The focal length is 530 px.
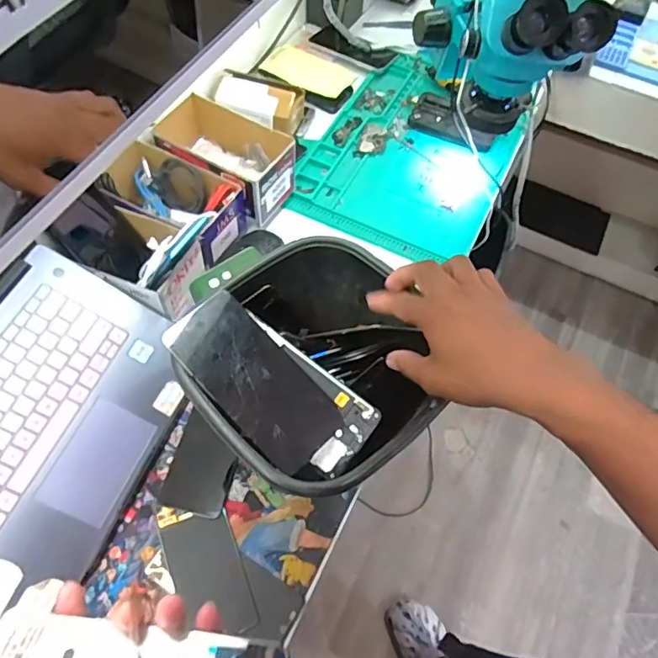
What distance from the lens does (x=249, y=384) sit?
1.440 feet

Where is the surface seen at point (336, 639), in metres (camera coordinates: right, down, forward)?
(0.017, 0.719, 1.214)

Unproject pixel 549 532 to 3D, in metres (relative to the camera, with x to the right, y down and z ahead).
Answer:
(0.567, 0.523, 1.353)

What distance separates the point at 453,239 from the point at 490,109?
0.188 meters

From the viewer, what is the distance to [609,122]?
3.528 feet

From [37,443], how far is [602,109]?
3.760 ft

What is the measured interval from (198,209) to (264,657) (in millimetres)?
596

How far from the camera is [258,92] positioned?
0.838 m

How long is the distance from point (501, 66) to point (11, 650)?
73.6 centimetres

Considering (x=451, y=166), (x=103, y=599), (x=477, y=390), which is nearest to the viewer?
(x=477, y=390)

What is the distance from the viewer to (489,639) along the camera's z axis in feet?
4.192

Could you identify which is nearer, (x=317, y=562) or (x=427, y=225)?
(x=317, y=562)

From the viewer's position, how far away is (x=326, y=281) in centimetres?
54.4

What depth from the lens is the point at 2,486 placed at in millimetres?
522

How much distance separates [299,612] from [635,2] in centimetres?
129.7

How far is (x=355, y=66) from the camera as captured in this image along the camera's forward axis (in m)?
0.988

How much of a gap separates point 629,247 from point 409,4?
111.6cm

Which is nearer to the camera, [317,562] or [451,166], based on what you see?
[317,562]

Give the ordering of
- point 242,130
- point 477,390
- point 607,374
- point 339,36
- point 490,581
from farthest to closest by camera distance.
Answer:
point 607,374 → point 490,581 → point 339,36 → point 242,130 → point 477,390

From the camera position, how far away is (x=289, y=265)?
1.753 feet

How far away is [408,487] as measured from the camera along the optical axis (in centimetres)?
153.8

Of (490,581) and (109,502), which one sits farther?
(490,581)

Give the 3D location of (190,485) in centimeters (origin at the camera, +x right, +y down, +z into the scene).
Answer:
(-15.7, 17.8, 59.7)
